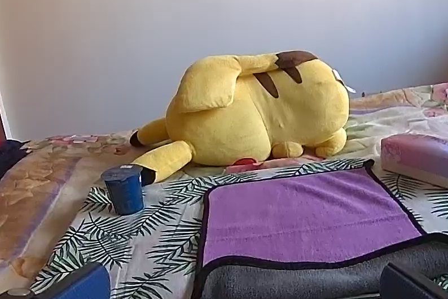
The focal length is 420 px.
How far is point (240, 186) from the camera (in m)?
0.698
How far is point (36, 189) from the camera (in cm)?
75.5
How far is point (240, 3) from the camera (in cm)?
172.3
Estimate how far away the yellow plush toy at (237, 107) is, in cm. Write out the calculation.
Real span ≈ 21.1 cm
Opposite edges: (230, 56), (245, 157)
Span in pixels = √((245 - 230)² + (157 - 56)²) = 102 px
Depth = focal length · real span / span in pixels = 420 · 21.1 / 102 = 86.9 cm
